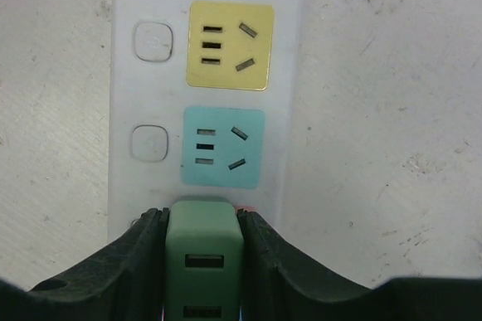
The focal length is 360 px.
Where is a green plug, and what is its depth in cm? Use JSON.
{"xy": [203, 235], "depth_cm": 12.2}
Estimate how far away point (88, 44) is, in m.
0.178
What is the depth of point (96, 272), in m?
0.081
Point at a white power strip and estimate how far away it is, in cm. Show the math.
Location: (206, 27)
Endpoints: (111, 105), (291, 110)
Apparent span = √((291 − 111)² + (110 − 105)²) = 180 px
True span ≈ 8.0 cm
Distance = focal length × true span ÷ apparent span = 360 × 8.0 ÷ 180 = 16.0 cm
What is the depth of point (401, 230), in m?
0.191
